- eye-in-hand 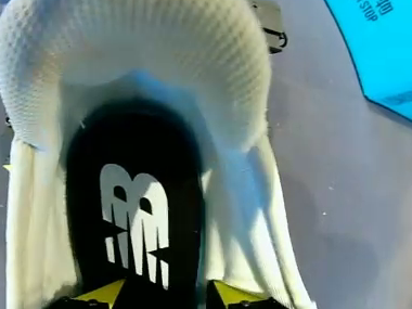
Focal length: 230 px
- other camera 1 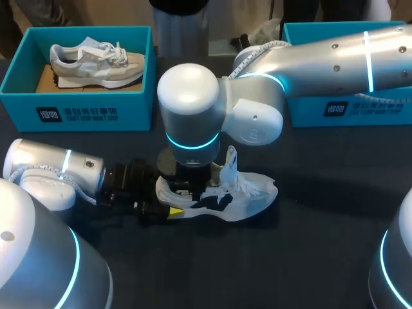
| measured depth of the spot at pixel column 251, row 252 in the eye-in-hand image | 8.7 cm |
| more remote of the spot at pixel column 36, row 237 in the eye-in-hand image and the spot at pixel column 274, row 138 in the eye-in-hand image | the spot at pixel column 274, row 138 in the eye-in-hand image |
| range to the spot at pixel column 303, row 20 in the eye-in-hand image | 20.2 cm |
